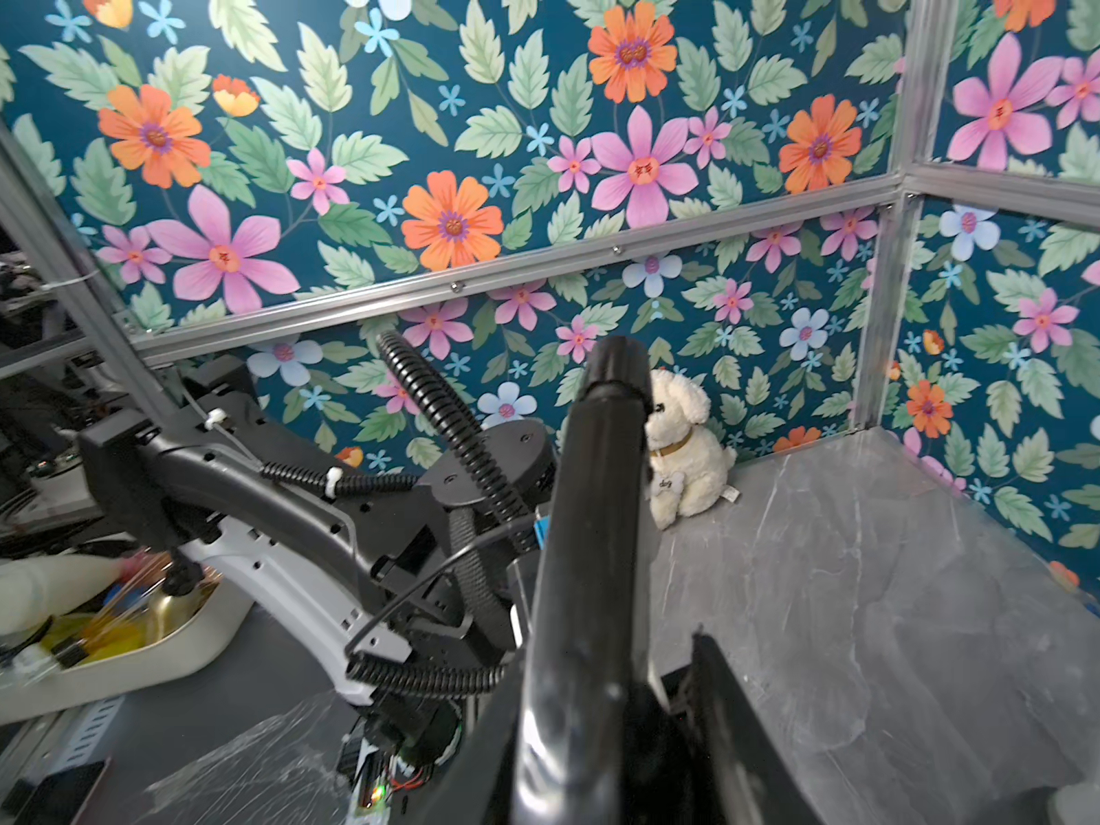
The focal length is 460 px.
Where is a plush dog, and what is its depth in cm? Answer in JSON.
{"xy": [685, 451], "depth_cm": 68.2}
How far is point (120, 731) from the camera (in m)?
0.583
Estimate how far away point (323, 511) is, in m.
0.284
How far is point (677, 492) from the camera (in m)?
0.692
